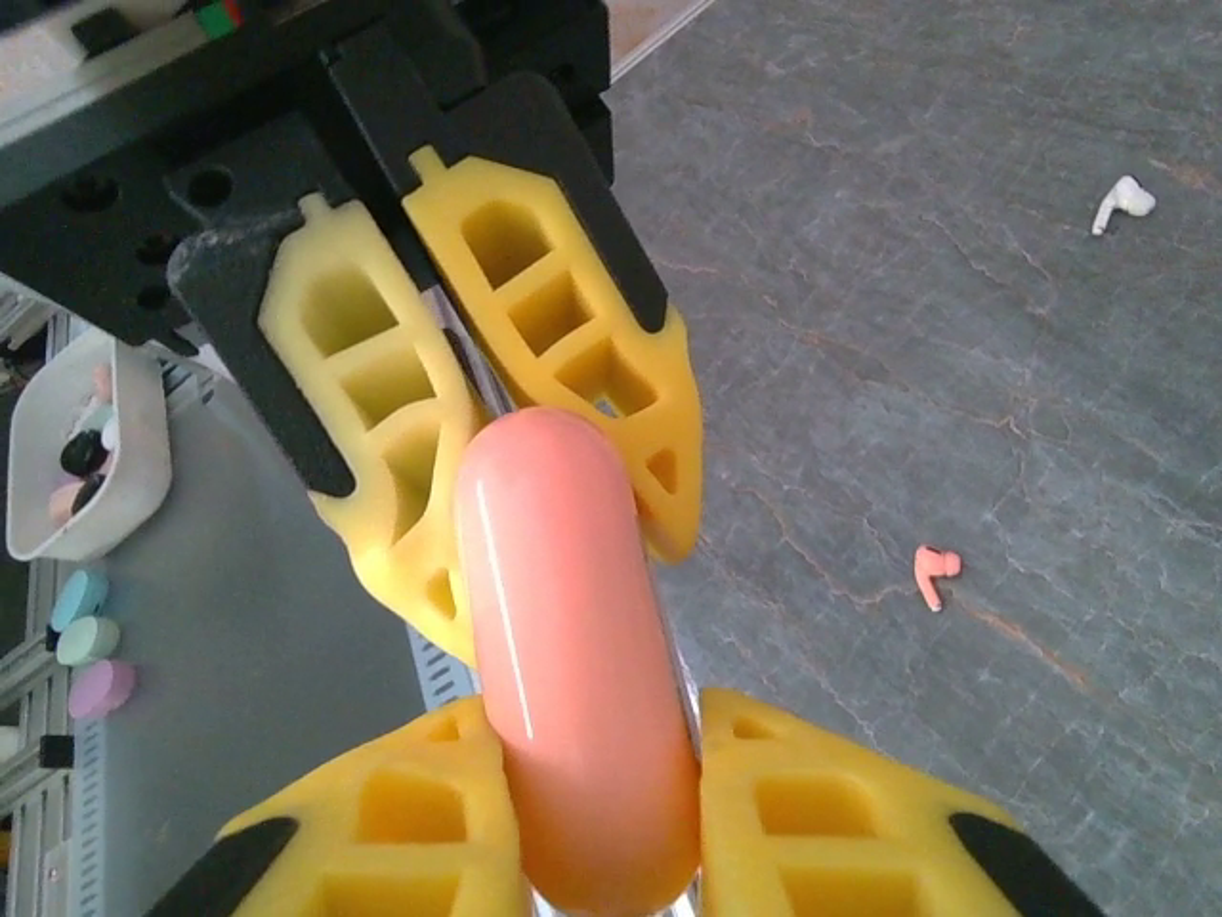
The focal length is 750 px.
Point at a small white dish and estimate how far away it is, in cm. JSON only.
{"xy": [86, 461], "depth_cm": 79.8}
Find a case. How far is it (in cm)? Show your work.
Position in the image: (564, 612)
Edges: (481, 689), (671, 642)
Apparent size = √((671 − 481)² + (689 − 642)²) = 196 px
Real size ≈ 2.1 cm
Depth = focal length × real size / apparent size = 750 × 2.1 / 196 = 8.0 cm
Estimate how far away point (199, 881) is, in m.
0.06
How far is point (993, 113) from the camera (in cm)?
46.1
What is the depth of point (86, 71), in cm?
9.2
